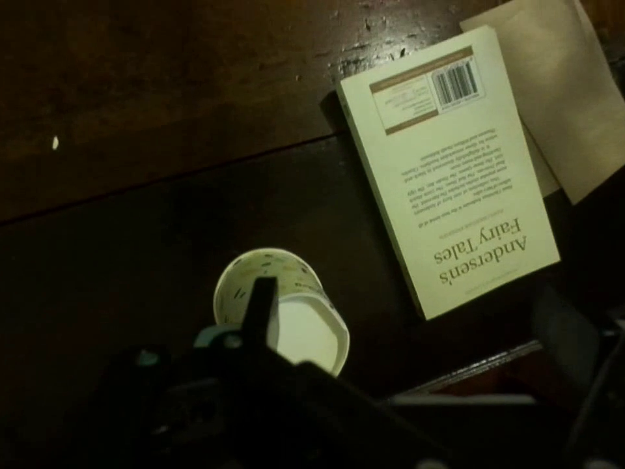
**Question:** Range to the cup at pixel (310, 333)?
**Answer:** 26.9 cm, roughly.

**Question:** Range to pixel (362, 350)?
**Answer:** 39.0 cm, roughly.

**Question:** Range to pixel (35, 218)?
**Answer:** 33.4 cm, roughly.

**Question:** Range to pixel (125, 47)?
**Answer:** 35.1 cm, roughly.

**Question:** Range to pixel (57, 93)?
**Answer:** 34.1 cm, roughly.

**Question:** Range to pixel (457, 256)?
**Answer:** 37.8 cm, roughly.

